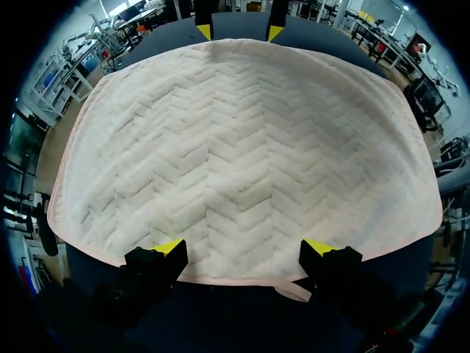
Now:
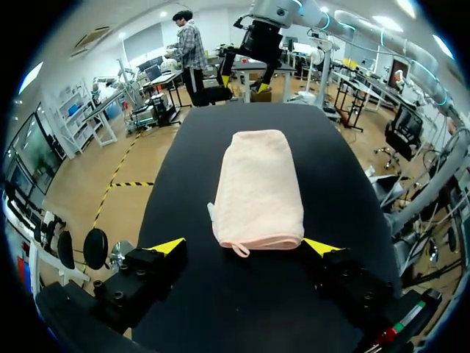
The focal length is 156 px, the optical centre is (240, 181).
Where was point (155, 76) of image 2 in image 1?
[132, 16]
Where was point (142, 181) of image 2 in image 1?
hidden
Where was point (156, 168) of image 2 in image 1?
hidden
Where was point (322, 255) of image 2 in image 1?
on the gripper
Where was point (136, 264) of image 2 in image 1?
on the gripper
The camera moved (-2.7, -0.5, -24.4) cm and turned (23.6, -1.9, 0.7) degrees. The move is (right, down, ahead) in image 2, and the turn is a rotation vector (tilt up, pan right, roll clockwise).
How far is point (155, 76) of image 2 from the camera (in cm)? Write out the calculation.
Match in image 1: (132, 16)
Lens distortion: too large to triangulate
Depth by eye ≈ 151.0 cm
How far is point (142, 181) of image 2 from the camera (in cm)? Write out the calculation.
Match in image 1: hidden, so can't triangulate
Depth by eye ≈ 135.8 cm
